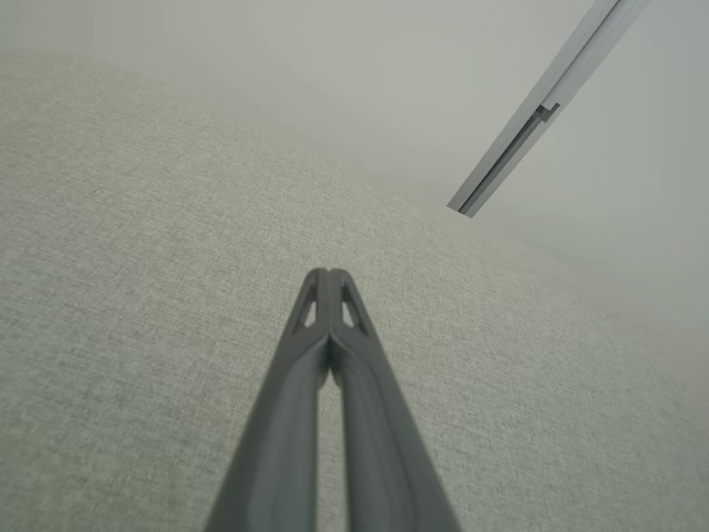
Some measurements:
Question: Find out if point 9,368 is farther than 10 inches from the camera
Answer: nope

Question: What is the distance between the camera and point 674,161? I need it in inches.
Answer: 26.5

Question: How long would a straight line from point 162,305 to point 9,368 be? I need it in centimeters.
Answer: 6.2

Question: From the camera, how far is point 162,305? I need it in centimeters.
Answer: 17.6

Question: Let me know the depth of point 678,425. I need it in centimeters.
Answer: 29.5

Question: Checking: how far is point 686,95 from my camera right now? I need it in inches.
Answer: 23.8

